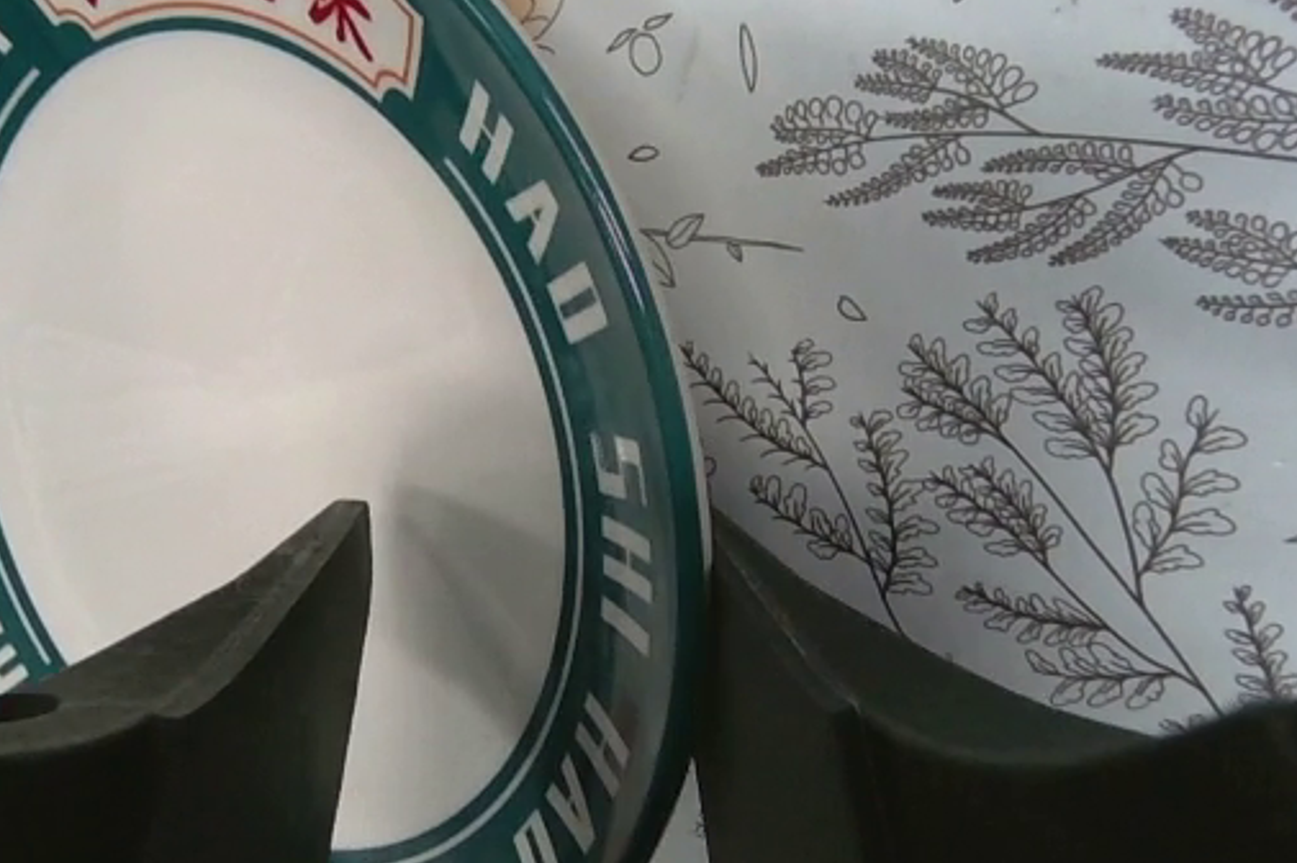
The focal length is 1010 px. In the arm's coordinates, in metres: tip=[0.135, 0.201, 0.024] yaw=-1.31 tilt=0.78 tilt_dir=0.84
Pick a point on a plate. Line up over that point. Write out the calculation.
Plate: at (270, 224)
Spot straight below the gripper: (536, 517)
Gap right in the picture ~ -0.052 m
Gap up in the picture ~ 0.043 m
Picture right, in the arm's axes = (cos(yaw), sin(yaw)) = (cos(-1.31), sin(-1.31)) = (0.258, -0.966)
Picture up, in the arm's axes = (-sin(yaw), cos(yaw)) = (0.966, 0.258)
Move = gap right * picture right + gap up * picture up = -0.052 * (0.258, -0.966) + 0.043 * (0.966, 0.258) = (0.028, 0.061) m
New position = tip + move = (0.135, 0.201) + (0.028, 0.061) = (0.163, 0.262) m
Distance to move = sqrt(0.028**2 + 0.061**2) = 0.067 m
Lined up before the move (within 0.02 m)? 0.067 >= 0.02, so no
